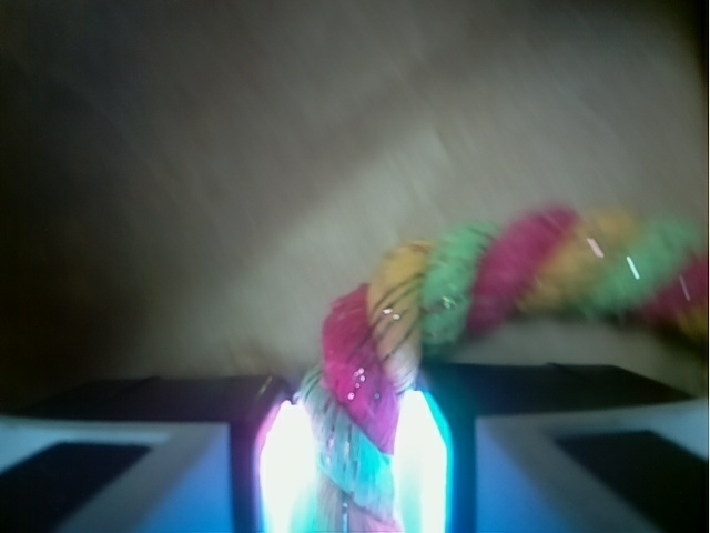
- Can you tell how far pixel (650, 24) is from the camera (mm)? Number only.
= 67
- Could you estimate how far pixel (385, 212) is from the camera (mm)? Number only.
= 69
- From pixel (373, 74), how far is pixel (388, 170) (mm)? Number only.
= 21
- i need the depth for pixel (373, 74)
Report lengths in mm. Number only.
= 73
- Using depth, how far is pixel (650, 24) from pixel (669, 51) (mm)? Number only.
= 7
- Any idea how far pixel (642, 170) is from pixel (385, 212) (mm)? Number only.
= 49
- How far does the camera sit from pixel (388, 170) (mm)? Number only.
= 70
